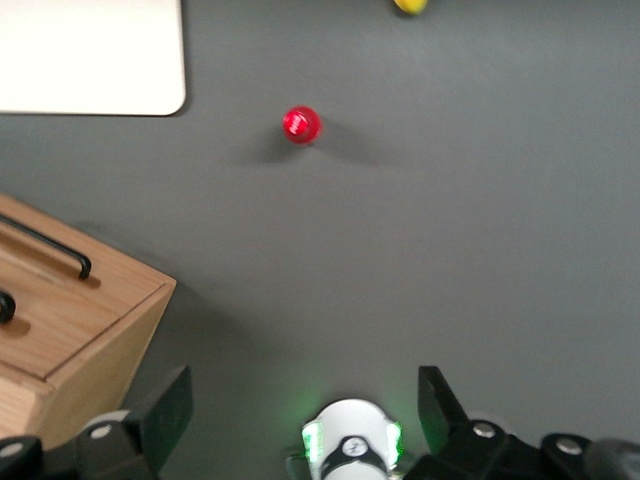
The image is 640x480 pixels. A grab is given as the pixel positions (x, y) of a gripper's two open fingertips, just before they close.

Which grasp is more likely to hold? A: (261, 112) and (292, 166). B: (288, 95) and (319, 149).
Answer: B

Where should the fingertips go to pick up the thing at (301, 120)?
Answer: [[290, 149], [310, 102]]

